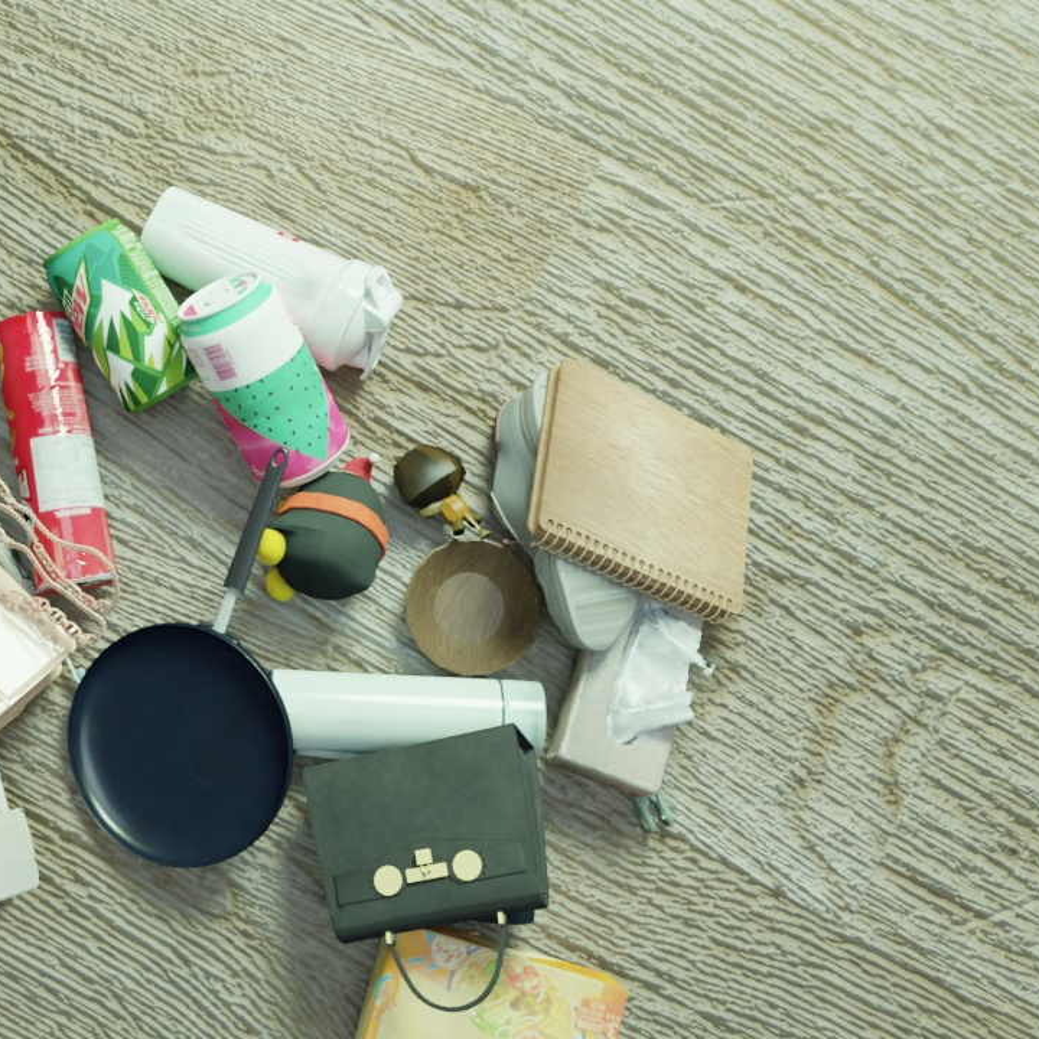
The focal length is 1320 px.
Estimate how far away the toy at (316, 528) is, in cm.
110.3
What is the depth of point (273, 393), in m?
1.033
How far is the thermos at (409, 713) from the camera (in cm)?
109.9
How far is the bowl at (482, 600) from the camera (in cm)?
113.0
